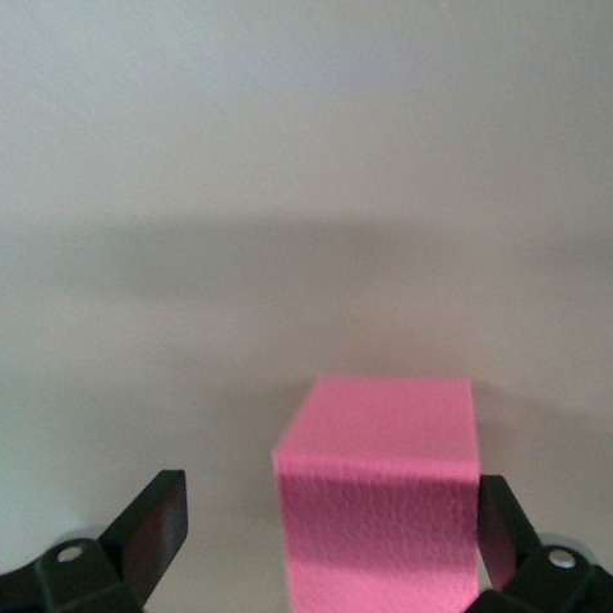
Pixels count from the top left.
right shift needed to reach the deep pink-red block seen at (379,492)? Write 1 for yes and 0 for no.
1
